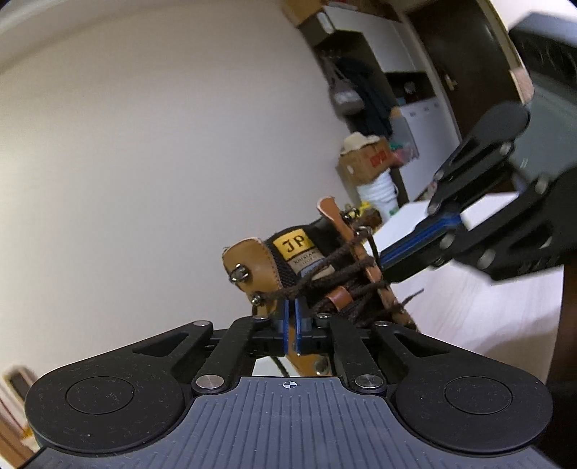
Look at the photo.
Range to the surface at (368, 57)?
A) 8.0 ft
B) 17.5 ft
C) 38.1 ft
A) 8.0 ft

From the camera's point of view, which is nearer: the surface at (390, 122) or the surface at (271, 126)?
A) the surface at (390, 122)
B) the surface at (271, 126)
B) the surface at (271, 126)

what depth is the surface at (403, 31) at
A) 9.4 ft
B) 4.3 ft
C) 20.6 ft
A) 9.4 ft

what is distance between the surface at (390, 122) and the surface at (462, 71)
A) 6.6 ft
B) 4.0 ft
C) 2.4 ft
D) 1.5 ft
A) 6.6 ft

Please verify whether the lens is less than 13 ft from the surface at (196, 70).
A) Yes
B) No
A) Yes

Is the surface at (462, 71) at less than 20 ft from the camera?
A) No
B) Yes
B) Yes

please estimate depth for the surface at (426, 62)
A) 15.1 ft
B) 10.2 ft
B) 10.2 ft

